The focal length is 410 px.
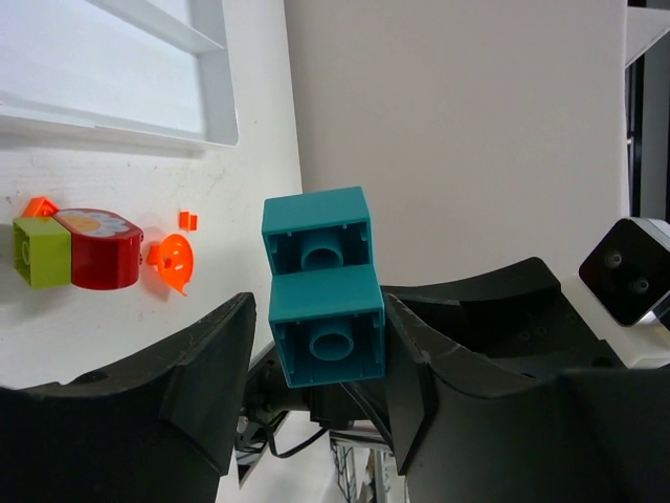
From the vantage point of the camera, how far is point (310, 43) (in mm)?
747

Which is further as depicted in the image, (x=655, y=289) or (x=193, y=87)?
(x=193, y=87)

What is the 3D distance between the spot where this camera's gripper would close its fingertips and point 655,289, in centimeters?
15.4

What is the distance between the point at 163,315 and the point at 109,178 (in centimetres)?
12.5

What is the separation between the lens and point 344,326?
0.395 feet

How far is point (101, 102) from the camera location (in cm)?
30.0

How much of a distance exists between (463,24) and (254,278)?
1.788 feet

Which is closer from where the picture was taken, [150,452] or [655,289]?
[150,452]

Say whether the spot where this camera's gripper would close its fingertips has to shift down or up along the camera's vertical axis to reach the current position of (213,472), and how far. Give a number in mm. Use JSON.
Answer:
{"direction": "down", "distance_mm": 36}

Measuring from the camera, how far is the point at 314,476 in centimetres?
72.7

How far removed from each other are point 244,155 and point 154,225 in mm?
205

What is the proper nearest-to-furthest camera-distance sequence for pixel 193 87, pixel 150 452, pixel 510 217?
pixel 150 452, pixel 193 87, pixel 510 217

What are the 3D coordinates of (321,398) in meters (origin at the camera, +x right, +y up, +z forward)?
(-0.018, -0.166, 0.480)

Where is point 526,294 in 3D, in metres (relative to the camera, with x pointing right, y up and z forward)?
(0.092, -0.018, 0.198)

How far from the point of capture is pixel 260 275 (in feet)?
1.827

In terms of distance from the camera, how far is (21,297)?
239mm

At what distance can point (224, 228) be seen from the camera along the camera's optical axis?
0.471m

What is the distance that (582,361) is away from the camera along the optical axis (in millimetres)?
169

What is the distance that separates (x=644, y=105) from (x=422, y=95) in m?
3.074

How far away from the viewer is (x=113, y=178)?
1.023 feet

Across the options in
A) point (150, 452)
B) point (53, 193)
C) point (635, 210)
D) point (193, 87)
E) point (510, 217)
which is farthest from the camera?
point (635, 210)

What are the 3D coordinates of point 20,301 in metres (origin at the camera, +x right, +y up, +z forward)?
(-0.187, -0.026, 0.238)

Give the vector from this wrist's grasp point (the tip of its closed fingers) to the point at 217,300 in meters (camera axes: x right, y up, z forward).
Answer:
(-0.126, -0.031, 0.299)

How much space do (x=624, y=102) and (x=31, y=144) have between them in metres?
0.788

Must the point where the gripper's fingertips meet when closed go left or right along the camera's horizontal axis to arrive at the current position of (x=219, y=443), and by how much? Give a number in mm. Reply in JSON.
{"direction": "left", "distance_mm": 24}

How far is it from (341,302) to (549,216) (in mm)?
694

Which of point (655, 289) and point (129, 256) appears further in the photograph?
point (129, 256)
